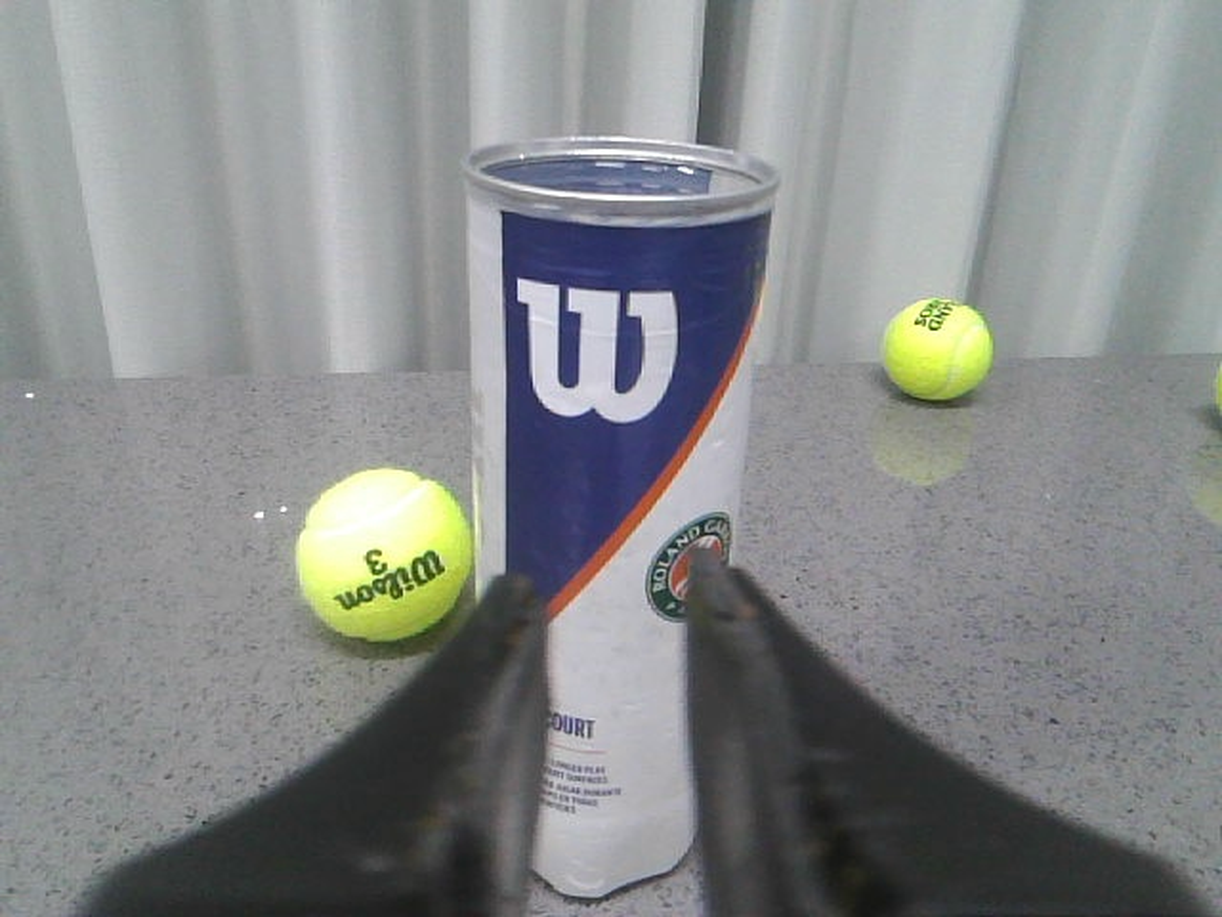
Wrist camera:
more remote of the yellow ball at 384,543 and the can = The yellow ball.
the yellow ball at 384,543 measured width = 66 mm.
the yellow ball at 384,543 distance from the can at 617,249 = 201 mm.
